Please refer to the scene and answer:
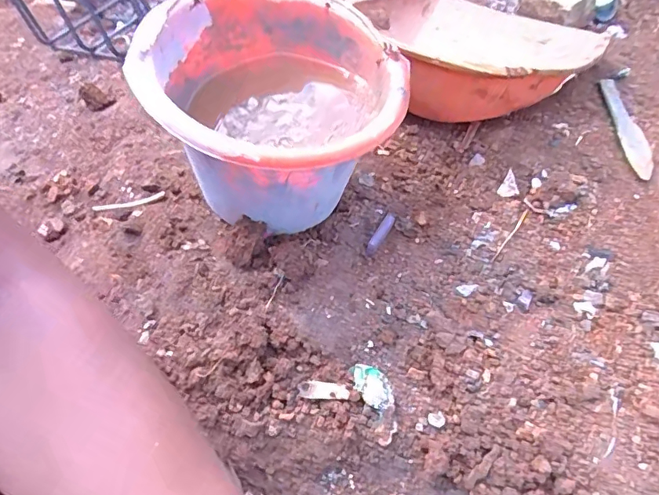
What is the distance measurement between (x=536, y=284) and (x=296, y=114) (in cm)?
35.8

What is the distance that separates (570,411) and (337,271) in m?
0.292

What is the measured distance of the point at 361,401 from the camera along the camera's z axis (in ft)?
1.555

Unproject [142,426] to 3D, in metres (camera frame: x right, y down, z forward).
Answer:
(-0.082, 0.079, 0.217)

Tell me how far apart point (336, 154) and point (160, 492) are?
0.320 meters

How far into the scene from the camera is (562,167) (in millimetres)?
712

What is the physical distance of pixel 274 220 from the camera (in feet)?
1.921

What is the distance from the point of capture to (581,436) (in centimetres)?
45.3

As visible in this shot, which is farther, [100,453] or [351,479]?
[351,479]

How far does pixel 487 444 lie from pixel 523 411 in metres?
0.060

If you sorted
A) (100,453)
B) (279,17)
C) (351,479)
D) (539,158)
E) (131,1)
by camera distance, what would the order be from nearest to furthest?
1. (100,453)
2. (351,479)
3. (279,17)
4. (539,158)
5. (131,1)

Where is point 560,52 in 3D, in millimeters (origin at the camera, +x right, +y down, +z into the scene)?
(443, -369, 938)

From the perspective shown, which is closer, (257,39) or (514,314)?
(514,314)

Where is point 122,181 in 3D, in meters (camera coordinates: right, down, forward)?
(-0.270, -0.085, 0.672)

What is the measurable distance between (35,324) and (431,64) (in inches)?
23.42

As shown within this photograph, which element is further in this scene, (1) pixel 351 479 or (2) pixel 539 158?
(2) pixel 539 158

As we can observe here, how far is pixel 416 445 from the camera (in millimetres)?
460

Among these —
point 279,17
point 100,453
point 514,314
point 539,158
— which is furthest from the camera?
point 539,158

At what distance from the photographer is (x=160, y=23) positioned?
53.5 centimetres

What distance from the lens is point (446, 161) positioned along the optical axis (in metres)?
0.752

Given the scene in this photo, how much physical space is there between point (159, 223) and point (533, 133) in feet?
1.872

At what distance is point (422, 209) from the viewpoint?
2.247 feet

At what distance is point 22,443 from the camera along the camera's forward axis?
207 millimetres
